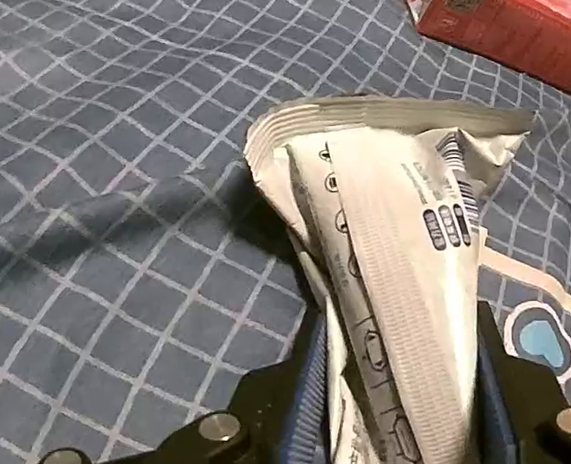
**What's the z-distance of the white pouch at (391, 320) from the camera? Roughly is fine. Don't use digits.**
ten centimetres

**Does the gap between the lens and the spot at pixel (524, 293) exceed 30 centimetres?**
no

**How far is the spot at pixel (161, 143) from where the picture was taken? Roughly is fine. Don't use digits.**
fourteen centimetres

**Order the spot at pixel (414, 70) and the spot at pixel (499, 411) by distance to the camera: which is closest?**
the spot at pixel (499, 411)

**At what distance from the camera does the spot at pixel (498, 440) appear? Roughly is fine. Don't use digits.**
eight centimetres

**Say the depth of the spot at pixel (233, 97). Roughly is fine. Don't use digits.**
sixteen centimetres

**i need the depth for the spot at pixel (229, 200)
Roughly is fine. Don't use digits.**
fourteen centimetres

